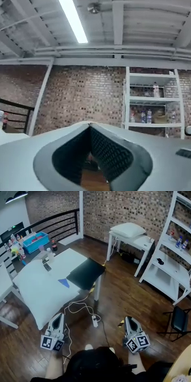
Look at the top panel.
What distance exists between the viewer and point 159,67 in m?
2.26

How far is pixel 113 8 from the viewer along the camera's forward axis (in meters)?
1.15

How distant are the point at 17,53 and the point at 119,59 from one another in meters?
3.85

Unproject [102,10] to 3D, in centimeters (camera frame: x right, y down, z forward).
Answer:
(14.5, -166.8, 148.1)

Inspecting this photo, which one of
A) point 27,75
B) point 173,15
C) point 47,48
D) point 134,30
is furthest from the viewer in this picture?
point 27,75

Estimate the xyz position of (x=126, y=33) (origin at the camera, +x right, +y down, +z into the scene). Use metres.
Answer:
(0.767, -1.480, 2.009)

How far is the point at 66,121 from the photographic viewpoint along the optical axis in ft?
7.78

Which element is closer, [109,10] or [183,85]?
[109,10]

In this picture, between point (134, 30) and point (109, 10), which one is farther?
point (134, 30)

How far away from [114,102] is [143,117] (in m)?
0.82

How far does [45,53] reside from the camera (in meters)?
2.58

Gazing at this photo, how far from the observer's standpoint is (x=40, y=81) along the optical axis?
9.163 ft

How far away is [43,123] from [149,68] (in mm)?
3120

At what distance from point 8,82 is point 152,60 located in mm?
5014

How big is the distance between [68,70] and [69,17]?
5.439ft

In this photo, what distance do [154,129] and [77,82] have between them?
2.11 metres

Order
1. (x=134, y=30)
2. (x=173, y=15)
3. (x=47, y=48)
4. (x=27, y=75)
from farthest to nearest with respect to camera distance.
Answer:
(x=27, y=75) → (x=47, y=48) → (x=134, y=30) → (x=173, y=15)

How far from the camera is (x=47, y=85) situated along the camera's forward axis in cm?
269.9

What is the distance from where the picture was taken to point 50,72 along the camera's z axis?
2.79 metres

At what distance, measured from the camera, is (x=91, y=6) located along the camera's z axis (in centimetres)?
100.1

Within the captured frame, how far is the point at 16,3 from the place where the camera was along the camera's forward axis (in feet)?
3.42

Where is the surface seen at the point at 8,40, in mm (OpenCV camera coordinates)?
(-3202, -1822, 2447)

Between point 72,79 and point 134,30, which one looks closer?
point 134,30
